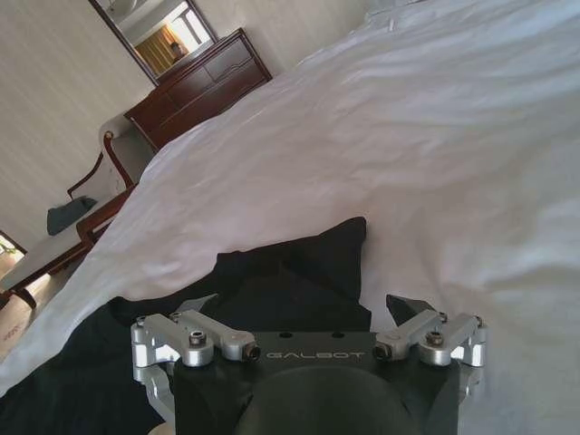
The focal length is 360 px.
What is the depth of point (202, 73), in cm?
274.4
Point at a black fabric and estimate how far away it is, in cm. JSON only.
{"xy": [61, 217], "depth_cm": 331.1}
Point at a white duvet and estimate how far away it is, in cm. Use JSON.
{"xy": [431, 126], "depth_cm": 39.7}
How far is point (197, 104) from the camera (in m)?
2.84
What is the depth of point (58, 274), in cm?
376.3
